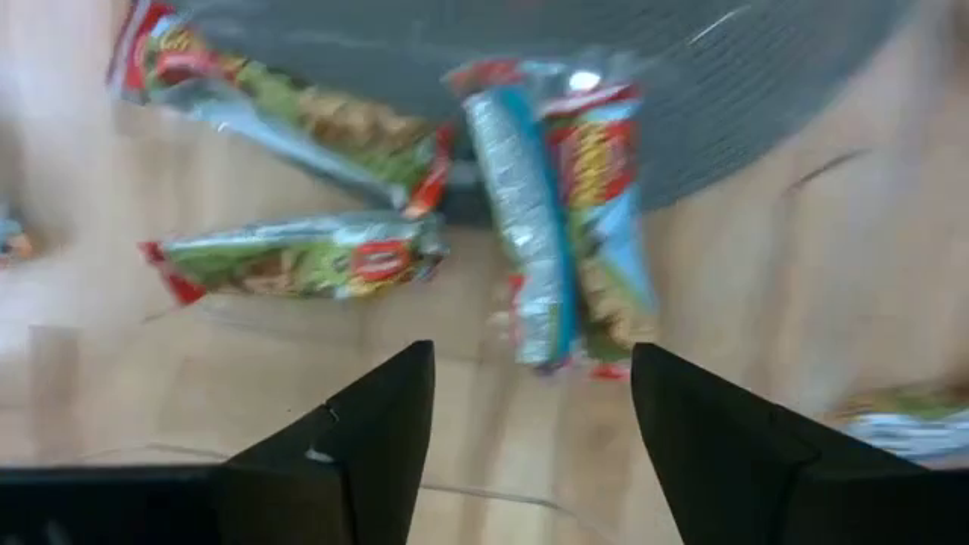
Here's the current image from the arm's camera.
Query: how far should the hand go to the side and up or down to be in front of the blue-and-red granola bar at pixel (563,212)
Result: 19 millimetres right, then 13 millimetres up
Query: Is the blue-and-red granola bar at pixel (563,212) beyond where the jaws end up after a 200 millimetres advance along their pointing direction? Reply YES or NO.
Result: NO
